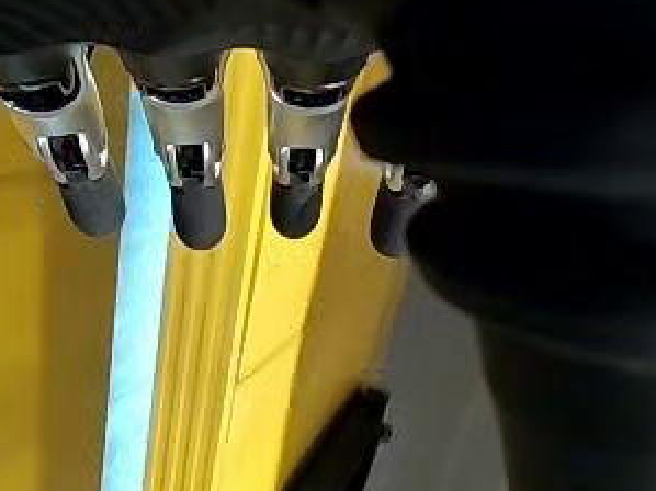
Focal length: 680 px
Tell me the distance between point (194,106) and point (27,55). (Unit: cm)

5.0 cm

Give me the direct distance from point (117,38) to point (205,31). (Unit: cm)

1.3 cm

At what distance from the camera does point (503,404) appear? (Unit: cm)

7.1 cm

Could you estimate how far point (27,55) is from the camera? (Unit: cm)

10.8 cm

